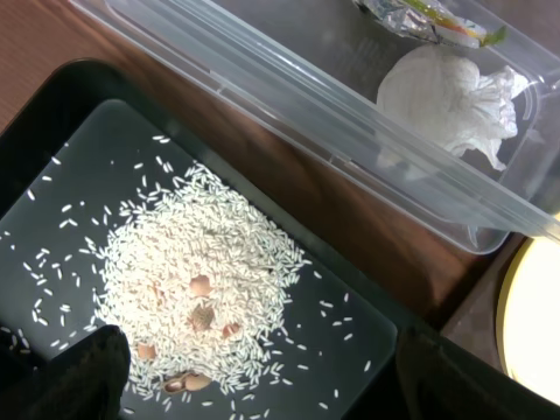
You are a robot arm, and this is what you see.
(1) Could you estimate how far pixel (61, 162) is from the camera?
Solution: About 23.2 cm.
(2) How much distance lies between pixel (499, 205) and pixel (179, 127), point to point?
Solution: About 16.8 cm.
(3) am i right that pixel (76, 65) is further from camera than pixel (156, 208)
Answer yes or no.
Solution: No.
